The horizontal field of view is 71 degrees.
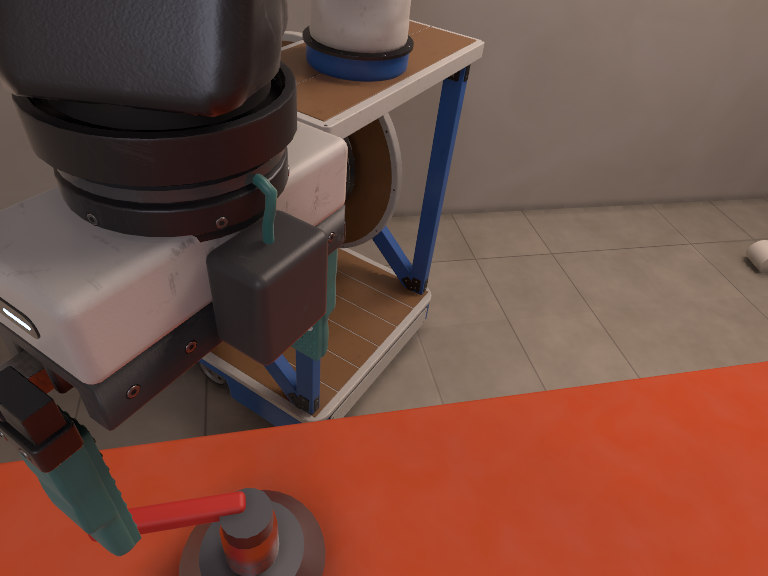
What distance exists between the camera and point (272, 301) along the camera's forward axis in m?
0.15

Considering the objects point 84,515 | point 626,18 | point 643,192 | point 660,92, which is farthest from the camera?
point 643,192

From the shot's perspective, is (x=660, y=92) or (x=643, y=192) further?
(x=643, y=192)

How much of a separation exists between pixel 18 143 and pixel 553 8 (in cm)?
164.4

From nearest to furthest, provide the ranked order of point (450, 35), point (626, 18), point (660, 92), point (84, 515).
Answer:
point (84, 515)
point (450, 35)
point (626, 18)
point (660, 92)

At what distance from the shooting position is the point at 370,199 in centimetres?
134.6

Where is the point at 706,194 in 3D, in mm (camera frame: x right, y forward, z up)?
(1401, 2319, 406)

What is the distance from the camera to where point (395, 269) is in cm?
149.4

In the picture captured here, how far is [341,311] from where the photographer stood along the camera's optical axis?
1.42 metres

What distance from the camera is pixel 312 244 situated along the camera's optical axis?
15.7 cm

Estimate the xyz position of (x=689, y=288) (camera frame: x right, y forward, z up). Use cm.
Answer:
(107.3, 187.6, -0.2)

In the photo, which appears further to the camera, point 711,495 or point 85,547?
point 711,495

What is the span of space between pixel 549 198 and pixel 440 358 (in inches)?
38.20

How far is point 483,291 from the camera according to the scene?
1762 mm

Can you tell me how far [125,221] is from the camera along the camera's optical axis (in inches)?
5.27

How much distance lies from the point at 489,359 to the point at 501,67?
939 millimetres

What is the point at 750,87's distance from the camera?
1.99 m

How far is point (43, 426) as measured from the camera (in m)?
0.14

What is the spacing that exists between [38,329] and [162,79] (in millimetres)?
67

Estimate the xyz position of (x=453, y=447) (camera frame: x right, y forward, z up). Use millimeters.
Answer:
(64, 495, -148)

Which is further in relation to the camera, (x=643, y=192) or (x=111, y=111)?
(x=643, y=192)

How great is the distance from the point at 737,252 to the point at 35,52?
2.44m

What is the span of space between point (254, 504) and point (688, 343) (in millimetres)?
1689
